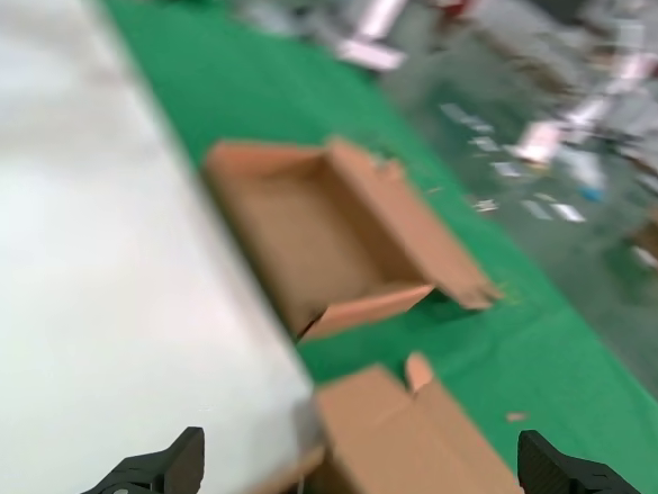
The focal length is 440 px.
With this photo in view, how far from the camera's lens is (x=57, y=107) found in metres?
0.473

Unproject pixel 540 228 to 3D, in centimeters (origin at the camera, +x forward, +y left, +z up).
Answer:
(302.3, -146.5, 12.5)

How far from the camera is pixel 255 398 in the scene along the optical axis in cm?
34.8

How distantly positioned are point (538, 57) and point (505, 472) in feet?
21.282

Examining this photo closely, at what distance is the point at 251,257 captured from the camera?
453mm

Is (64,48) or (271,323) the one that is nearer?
(271,323)

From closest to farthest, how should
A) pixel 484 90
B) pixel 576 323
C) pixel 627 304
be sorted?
pixel 576 323
pixel 627 304
pixel 484 90

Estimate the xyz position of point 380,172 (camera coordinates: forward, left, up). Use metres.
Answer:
(0.743, -0.087, 0.125)

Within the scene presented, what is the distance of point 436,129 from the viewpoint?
3.357 metres

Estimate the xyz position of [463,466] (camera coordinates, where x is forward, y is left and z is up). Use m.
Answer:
(0.410, -0.128, -0.207)

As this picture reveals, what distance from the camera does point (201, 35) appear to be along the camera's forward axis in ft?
2.585

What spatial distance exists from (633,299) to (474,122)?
1920 millimetres

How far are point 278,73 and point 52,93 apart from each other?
43.6 cm

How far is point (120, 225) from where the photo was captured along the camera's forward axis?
0.404 metres

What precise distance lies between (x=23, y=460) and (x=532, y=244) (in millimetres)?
2940

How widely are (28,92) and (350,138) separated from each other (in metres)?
0.485

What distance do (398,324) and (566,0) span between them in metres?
6.508

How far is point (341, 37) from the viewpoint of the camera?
2.872 m

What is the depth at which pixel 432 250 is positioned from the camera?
2.097 ft

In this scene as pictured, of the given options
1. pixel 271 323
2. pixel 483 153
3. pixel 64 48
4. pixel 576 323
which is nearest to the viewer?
pixel 271 323

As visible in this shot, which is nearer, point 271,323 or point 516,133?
point 271,323

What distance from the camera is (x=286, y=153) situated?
1.871 ft

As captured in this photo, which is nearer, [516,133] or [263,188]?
[263,188]
